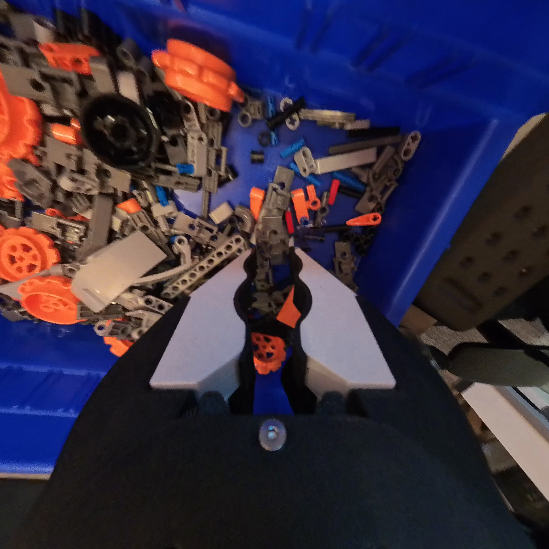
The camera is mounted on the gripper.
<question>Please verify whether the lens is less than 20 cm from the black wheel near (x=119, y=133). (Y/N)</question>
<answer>Y</answer>
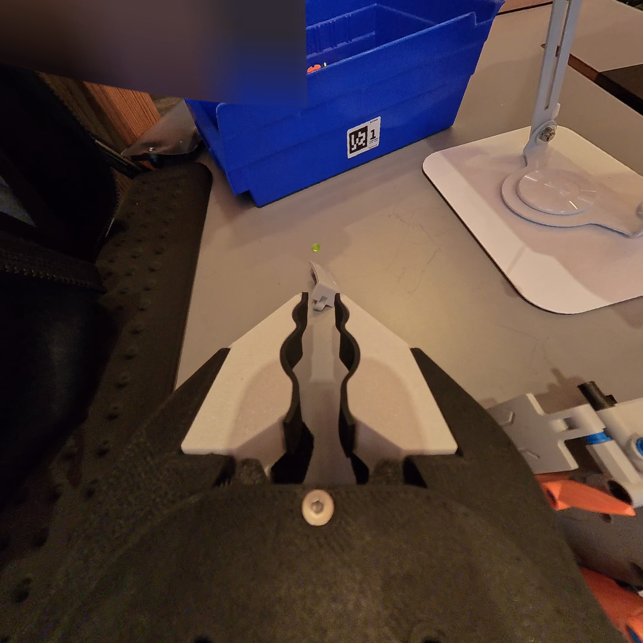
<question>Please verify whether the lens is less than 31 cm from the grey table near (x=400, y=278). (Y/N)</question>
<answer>Y</answer>
